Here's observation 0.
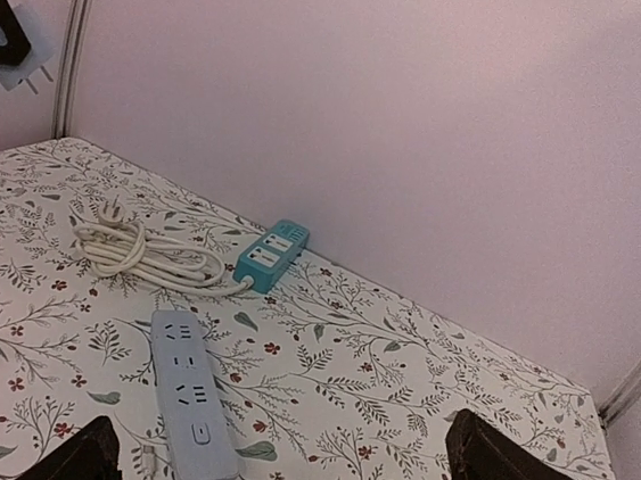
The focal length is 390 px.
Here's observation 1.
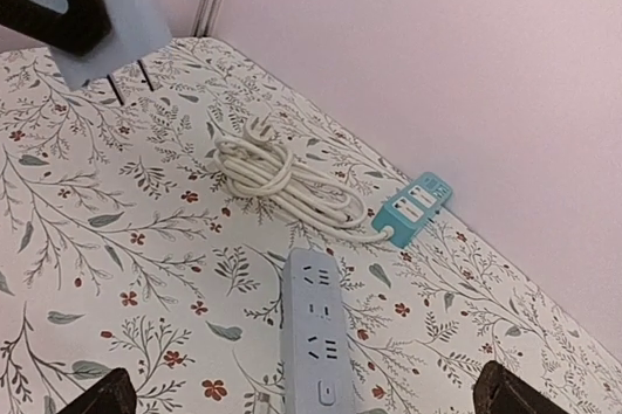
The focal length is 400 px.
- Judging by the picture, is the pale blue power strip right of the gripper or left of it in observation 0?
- left
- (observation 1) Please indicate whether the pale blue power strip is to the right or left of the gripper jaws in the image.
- right
